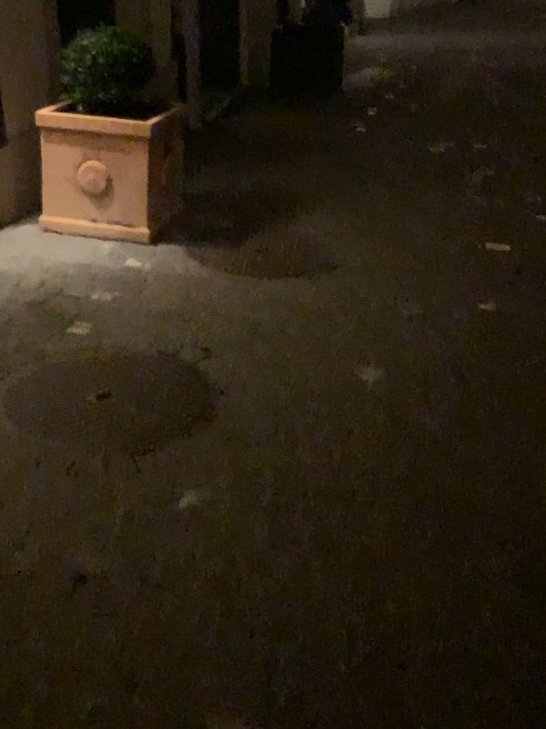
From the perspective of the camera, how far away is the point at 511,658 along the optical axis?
6.85 feet

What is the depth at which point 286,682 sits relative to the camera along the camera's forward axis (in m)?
1.99

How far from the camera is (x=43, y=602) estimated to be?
7.12 feet

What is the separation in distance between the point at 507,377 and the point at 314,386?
64cm

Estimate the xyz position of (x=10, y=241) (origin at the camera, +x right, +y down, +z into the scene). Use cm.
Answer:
(-117, -55, 439)

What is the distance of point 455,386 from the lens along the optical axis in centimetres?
322

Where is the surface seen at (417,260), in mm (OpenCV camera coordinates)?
(628, -452, 4358)

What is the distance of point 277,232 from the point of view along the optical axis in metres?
4.67

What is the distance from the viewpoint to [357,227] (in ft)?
15.6

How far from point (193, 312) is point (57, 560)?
61.8 inches

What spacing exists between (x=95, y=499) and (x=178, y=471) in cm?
26

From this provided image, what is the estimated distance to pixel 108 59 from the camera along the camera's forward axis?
436 centimetres

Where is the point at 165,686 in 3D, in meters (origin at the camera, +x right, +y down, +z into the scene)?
(-0.21, 0.61, 1.96)

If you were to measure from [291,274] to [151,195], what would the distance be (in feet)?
2.90

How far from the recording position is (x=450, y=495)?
104 inches

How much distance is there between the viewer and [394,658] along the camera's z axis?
2072 millimetres
